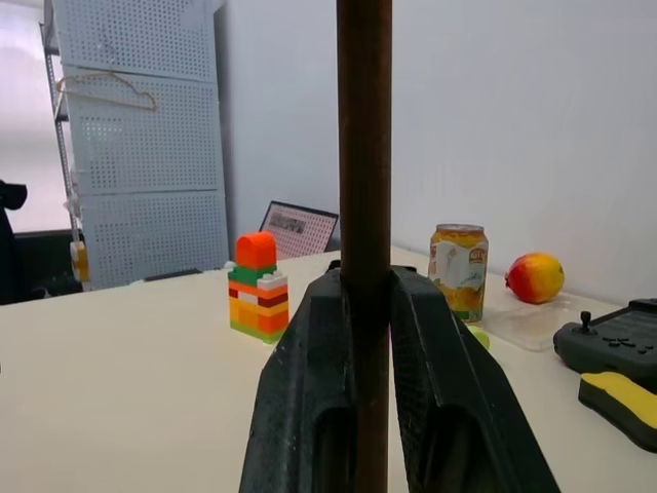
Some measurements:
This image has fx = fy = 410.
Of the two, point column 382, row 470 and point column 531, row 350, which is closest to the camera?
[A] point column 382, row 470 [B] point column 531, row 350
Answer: [A] point column 382, row 470
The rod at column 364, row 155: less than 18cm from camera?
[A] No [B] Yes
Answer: [B] Yes
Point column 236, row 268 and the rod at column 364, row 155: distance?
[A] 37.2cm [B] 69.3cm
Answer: [A] 37.2cm
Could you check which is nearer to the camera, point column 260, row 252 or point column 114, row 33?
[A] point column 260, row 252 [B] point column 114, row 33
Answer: [A] point column 260, row 252
